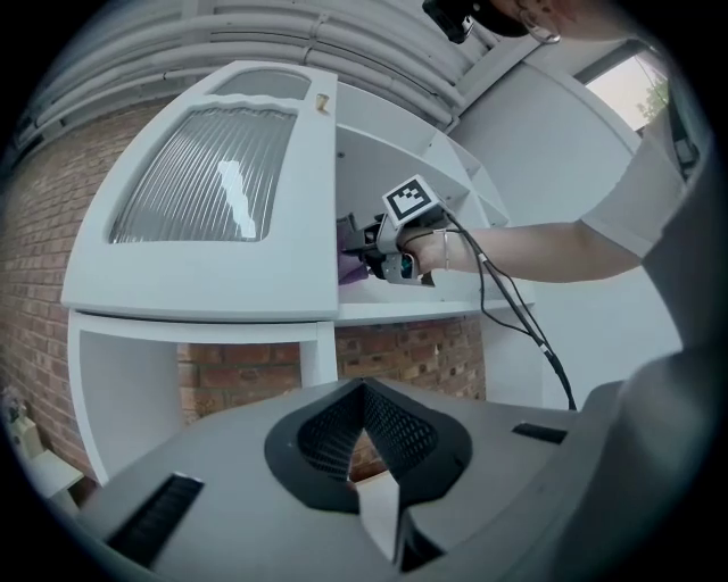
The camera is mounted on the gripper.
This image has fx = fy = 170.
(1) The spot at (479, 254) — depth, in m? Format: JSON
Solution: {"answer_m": 0.199}
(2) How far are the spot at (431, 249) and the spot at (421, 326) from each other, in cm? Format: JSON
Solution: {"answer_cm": 44.8}
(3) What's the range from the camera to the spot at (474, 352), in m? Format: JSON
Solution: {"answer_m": 0.745}
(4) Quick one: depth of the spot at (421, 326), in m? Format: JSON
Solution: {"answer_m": 0.618}
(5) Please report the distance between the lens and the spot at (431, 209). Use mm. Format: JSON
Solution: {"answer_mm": 213}
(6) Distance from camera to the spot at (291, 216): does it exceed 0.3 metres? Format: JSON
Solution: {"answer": false}
